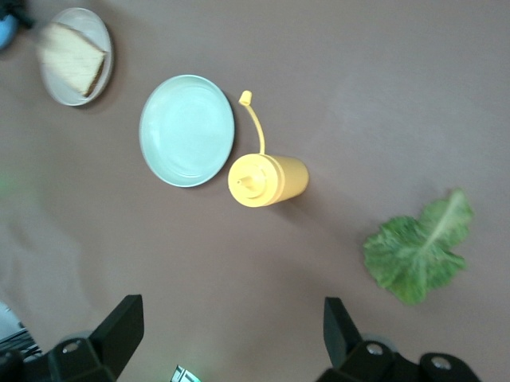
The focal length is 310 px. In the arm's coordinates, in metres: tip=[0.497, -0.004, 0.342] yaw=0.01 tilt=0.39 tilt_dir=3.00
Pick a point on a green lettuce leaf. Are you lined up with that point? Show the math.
Green lettuce leaf: pixel (409, 260)
Going straight down, the gripper lands at: (331, 218)
Error right in the picture ≈ 0.111 m
Error up in the picture ≈ -0.052 m
Picture right, in the arm's axes = (cos(yaw), sin(yaw)) = (cos(0.01), sin(0.01)) = (1.000, 0.010)
Picture up, in the arm's axes = (-sin(yaw), cos(yaw)) = (-0.010, 1.000)
Move = error right × picture right + error up × picture up = 0.111 × (1.000, 0.010) + (-0.052) × (-0.010, 1.000) = (0.112, -0.051) m
Target = tip + move = (0.497, -0.004) + (0.112, -0.051) = (0.609, -0.055) m
Length of the move = √(0.112² + (-0.051)²) = 0.123 m
Lined up (within 0.02 m)? 0.123 ≥ 0.02, so no
